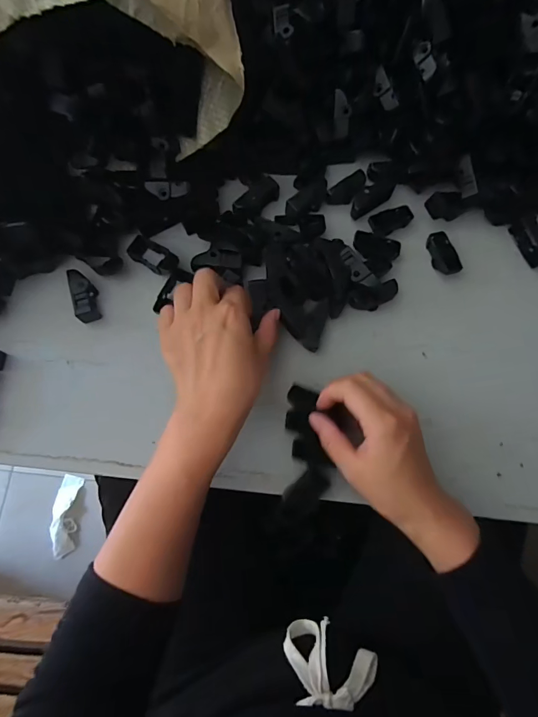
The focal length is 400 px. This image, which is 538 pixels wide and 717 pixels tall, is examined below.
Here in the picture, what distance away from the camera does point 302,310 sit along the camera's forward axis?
1.220ft

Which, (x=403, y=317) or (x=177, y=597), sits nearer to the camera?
(x=177, y=597)

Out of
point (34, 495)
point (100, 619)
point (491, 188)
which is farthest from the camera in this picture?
point (34, 495)

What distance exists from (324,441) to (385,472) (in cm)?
5.3

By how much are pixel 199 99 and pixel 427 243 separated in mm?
255

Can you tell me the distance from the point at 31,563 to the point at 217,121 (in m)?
0.964

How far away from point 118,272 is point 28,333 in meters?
0.102

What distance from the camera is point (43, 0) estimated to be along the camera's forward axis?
0.239m

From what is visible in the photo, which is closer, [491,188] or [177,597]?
[177,597]

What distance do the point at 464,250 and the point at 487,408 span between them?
15.7 cm

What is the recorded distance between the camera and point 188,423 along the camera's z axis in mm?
282

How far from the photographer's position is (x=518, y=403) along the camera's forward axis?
1.206 feet

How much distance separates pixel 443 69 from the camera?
376mm

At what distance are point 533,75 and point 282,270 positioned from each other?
0.966ft

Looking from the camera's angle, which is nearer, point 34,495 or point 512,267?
point 512,267

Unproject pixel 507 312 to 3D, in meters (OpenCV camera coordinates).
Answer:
(0.229, -0.044, 0.384)

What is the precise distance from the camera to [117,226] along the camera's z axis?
38.6 centimetres

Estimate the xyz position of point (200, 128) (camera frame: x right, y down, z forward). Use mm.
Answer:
(-63, -212, 368)

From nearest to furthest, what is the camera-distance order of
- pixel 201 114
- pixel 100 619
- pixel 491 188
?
pixel 100 619 → pixel 201 114 → pixel 491 188

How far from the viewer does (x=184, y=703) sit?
1.154 feet

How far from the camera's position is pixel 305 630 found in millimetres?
386

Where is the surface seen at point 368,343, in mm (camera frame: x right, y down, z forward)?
(95, -14, 381)

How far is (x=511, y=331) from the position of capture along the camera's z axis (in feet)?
1.245
